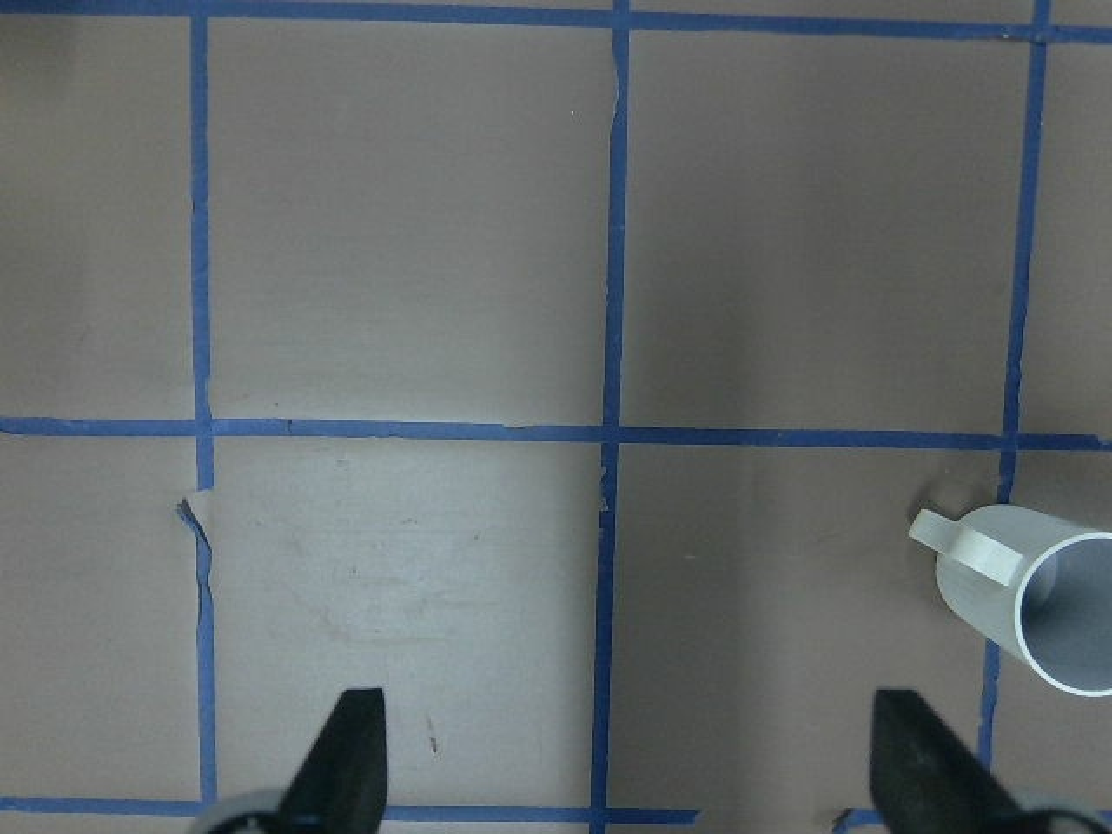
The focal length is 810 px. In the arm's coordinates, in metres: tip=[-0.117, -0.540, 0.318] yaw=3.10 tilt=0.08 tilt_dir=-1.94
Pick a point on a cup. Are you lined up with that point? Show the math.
Cup: at (1025, 574)
Where the gripper would land: (572, 493)
Gap right in the picture ≈ 0.220 m
Gap up in the picture ≈ -0.032 m
Picture right, in the arm's axes = (cos(yaw), sin(yaw)) = (cos(3.10), sin(3.10)) = (-0.999, 0.042)
Picture up, in the arm's axes = (-sin(yaw), cos(yaw)) = (-0.042, -0.999)
Move = gap right · picture right + gap up · picture up = 0.220 · (-0.999, 0.042) + (-0.032) · (-0.042, -0.999) = (-0.218, 0.041) m
New position = tip + move = (-0.117, -0.540) + (-0.218, 0.041) = (-0.335, -0.499) m
Distance to move = √((-0.218)² + 0.041²) = 0.222 m
Lined up (within 0.02 m)? 0.222 ≥ 0.02, so no
